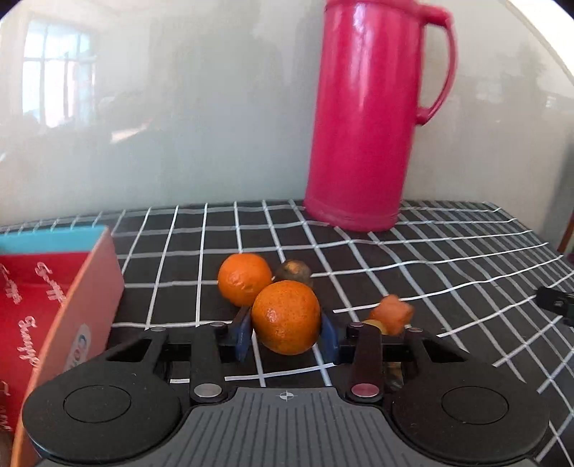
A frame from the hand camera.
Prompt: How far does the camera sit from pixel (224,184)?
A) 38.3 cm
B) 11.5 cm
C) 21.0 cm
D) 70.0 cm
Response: A)

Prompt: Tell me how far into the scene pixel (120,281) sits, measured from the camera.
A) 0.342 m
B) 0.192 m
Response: B)

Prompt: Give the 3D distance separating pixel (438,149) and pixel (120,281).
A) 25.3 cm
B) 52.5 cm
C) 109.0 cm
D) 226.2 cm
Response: B)

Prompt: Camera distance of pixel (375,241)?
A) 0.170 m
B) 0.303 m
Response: B)

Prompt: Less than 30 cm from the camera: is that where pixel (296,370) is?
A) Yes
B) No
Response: A)

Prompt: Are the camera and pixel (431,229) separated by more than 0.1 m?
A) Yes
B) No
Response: A)

